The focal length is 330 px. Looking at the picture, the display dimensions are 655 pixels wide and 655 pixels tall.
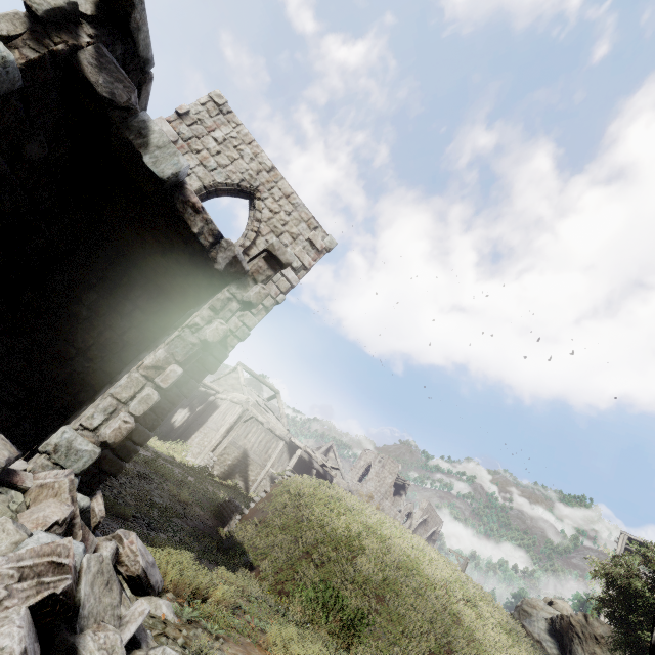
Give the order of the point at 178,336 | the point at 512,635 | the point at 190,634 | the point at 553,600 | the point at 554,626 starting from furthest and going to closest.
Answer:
the point at 553,600
the point at 554,626
the point at 512,635
the point at 178,336
the point at 190,634

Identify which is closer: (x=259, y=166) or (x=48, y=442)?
(x=48, y=442)

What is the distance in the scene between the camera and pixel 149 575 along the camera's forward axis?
3.71 meters

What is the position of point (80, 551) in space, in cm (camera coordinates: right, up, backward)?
(-177, -160, -234)

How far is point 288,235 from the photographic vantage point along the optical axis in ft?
36.2

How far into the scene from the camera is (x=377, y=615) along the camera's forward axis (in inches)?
258

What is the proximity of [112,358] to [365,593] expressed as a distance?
8036 mm

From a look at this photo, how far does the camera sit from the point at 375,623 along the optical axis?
638 centimetres

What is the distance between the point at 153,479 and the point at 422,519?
3966 cm

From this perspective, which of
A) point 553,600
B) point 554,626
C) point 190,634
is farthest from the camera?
point 553,600

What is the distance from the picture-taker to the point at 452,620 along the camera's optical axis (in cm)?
736

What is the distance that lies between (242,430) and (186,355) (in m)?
21.1

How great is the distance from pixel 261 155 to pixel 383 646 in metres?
12.9

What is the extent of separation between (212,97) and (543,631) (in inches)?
1284

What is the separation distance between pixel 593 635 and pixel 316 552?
20173 millimetres

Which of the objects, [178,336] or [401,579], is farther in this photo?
[401,579]

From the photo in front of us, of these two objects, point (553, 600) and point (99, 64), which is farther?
point (553, 600)

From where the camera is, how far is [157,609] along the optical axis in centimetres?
348

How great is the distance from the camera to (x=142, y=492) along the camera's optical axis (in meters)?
11.1

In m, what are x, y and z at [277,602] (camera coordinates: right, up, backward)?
(-1.00, -5.52, -6.58)

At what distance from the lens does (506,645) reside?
8.15 meters

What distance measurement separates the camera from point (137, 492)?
35.3ft

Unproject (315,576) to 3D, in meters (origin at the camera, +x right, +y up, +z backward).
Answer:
(-0.27, -5.80, -7.62)
